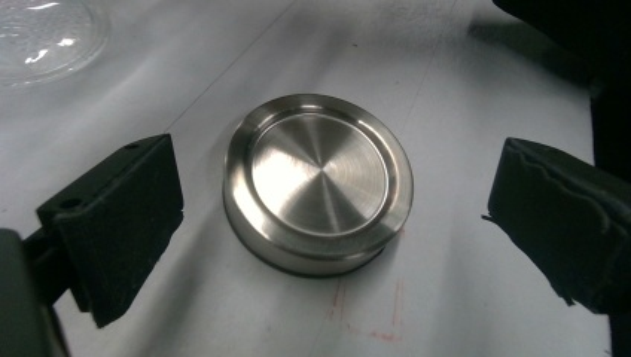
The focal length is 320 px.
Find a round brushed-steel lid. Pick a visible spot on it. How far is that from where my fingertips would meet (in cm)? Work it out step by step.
Where the fingertips would meet: pixel (329, 164), depth ≈ 10.8 cm
Round brushed-steel lid: pixel (319, 186), depth ≈ 11.7 cm
Ahead = object depth - fingertip depth = 11.7 - 10.8 = 0.9 cm
Right of the fingertips ≈ -0.3 cm
Down from the fingertips ≈ 0.8 cm
Straight-line distance = √(ahead² + right² + down²) = √(0.9² + (-0.3)² + 0.8²) = 1.2 cm
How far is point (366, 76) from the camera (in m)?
0.179
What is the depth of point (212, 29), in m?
0.172
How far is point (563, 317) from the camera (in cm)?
13.0
